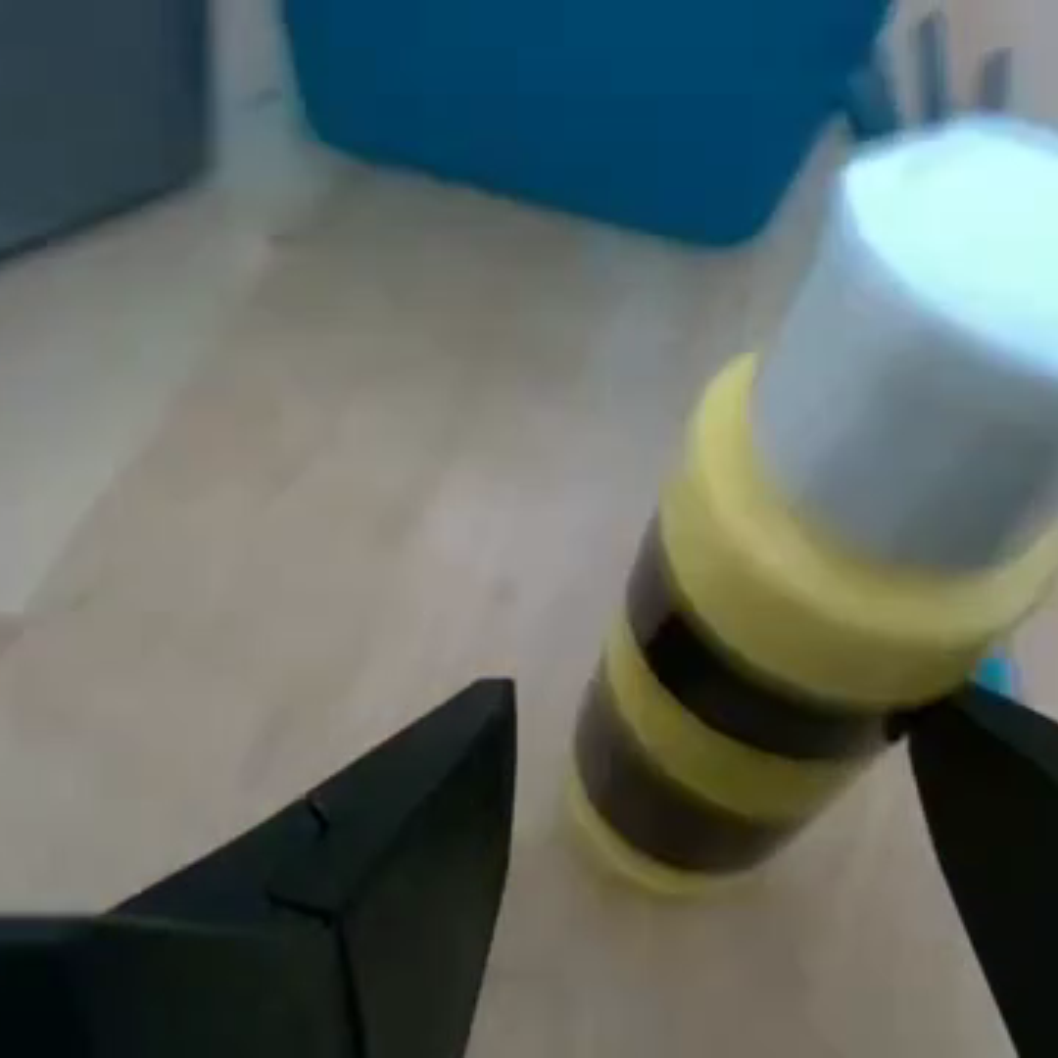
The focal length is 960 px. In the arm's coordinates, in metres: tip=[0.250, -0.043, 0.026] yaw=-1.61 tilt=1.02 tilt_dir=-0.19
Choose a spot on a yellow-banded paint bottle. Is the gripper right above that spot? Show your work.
Yellow-banded paint bottle: at (850, 636)
Spot straight below the gripper: (707, 706)
Offset right in the image ≈ 0.000 m
Offset up in the image ≈ -0.010 m, ignoring height (the point only appears above the landing spot because of the viewpoint)
Image right, in the arm's axes = (cos(yaw), sin(yaw)) = (cos(-1.61), sin(-1.61)) = (-0.039, -0.999)
Image up, in the arm's axes = (-sin(yaw), cos(yaw)) = (0.999, -0.039)
Move = offset right × image right + offset up × image up = 0.000 × (-0.039, -0.999) + (-0.010) × (0.999, -0.039) = (-0.010, 0.000) m
Target = tip + move = (0.250, -0.043) + (-0.010, 0.000) = (0.240, -0.043) m
Distance to move = √((-0.010)² + 0.000²) = 0.010 m
Lined up (within 0.02 m)? 0.010 < 0.02, so yes
